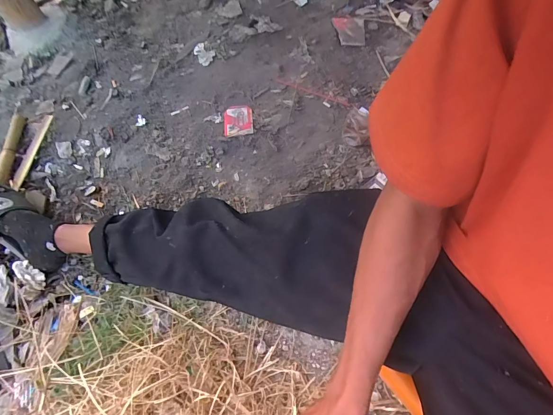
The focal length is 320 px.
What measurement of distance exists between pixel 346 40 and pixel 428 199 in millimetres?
881

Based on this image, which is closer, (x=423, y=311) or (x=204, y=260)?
(x=423, y=311)

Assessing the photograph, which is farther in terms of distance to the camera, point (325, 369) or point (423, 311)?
point (325, 369)

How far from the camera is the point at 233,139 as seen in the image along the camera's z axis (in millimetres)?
850

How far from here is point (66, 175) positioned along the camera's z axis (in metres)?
0.880

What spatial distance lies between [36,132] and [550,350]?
1216 mm

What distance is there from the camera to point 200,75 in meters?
1.013

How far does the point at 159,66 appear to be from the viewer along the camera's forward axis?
3.410 ft

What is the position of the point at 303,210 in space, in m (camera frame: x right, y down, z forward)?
(0.036, 0.004, 0.431)

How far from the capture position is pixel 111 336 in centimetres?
63.9

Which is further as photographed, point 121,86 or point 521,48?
point 121,86

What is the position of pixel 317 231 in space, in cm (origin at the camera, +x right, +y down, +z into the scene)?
(5.2, 3.1, 41.5)

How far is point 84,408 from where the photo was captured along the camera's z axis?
548 mm

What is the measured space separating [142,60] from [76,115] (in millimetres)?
290

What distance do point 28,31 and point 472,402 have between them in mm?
1721

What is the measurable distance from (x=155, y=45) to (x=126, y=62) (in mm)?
124

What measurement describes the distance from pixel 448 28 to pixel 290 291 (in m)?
0.327

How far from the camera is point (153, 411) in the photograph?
54.1 centimetres

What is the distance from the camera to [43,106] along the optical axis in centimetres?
102.9

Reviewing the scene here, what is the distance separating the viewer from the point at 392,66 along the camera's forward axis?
908 millimetres

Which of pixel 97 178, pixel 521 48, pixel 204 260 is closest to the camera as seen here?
pixel 521 48

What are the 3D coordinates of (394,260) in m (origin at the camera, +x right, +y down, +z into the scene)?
(0.114, 0.051, 0.313)

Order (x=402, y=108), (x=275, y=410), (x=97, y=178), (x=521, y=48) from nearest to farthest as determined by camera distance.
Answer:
(x=521, y=48), (x=402, y=108), (x=275, y=410), (x=97, y=178)
